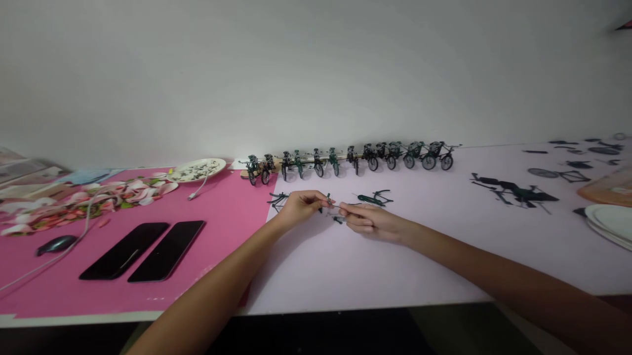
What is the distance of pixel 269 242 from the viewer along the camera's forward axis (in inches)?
11.17

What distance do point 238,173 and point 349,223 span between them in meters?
0.524

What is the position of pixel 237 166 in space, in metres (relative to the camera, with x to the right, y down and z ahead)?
(-0.342, -0.071, 0.683)

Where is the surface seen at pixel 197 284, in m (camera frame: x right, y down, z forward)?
(-0.180, 0.217, 0.238)

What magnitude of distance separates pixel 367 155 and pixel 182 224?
74.2 cm

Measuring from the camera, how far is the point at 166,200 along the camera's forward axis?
522 millimetres

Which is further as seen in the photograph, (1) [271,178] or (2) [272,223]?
(1) [271,178]

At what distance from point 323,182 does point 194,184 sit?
19.45 inches

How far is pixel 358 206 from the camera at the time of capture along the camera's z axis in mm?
326

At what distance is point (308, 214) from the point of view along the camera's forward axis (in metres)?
0.318

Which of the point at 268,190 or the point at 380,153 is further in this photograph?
the point at 380,153

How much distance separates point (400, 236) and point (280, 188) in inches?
14.65

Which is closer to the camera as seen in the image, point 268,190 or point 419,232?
point 419,232

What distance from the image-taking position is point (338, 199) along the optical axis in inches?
17.83

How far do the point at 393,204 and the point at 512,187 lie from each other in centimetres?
38.9

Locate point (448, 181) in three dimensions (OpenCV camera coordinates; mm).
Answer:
(436, 16, 508)

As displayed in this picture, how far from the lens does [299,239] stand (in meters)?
0.352

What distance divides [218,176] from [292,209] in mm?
471

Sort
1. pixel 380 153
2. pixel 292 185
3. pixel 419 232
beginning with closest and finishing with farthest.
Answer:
1. pixel 419 232
2. pixel 292 185
3. pixel 380 153

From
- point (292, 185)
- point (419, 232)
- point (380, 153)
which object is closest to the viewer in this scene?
point (419, 232)

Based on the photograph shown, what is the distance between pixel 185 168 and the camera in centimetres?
63.5

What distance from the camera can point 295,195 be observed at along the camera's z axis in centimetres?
32.2

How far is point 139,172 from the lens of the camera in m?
0.727
